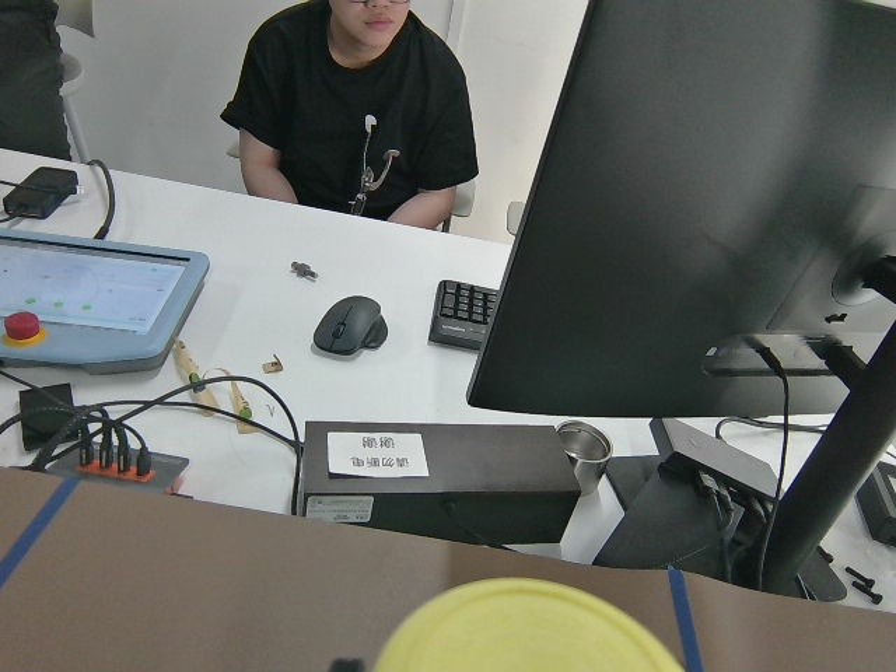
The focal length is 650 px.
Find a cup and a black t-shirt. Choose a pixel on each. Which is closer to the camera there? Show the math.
Cup: pixel (585, 444), depth ≈ 63.7 cm
Black t-shirt: pixel (303, 104), depth ≈ 131.9 cm
Depths: 63.7 < 131.9
Answer: cup
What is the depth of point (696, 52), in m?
0.342
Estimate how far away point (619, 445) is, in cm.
69.2
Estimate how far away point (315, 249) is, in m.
0.927
